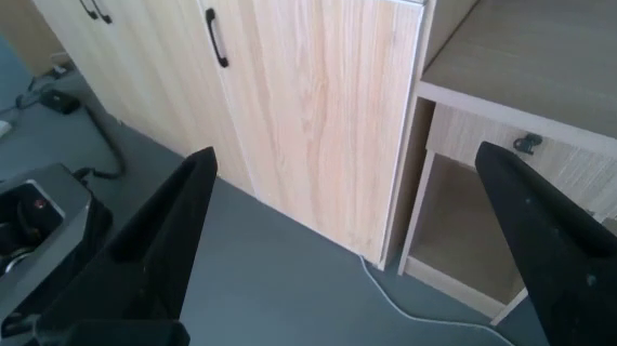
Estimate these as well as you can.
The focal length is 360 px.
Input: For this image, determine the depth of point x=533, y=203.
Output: 9.8 cm.
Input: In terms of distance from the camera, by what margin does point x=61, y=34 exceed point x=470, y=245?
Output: 15.5 cm.
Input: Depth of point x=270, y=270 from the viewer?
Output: 104.0 cm.
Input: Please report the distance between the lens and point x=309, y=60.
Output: 61.0 cm.
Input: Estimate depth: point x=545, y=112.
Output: 46.4 cm.
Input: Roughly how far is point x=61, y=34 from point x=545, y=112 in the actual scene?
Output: 129.5 cm.
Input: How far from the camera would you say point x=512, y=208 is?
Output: 10.8 cm.
